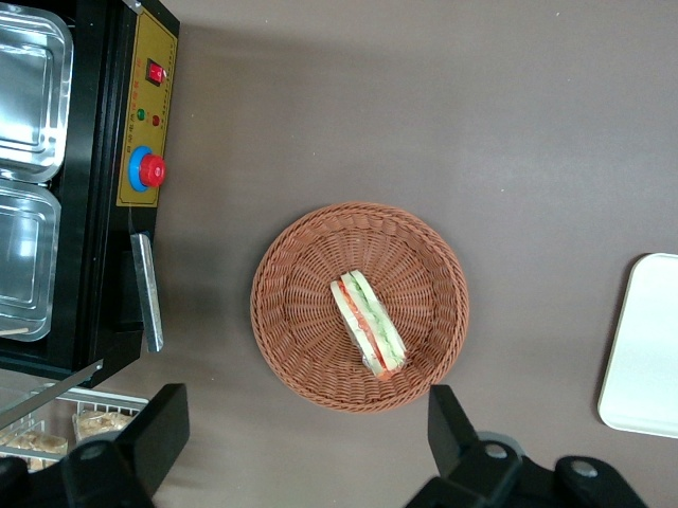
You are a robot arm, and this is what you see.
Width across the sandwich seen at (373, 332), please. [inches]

2.2 inches

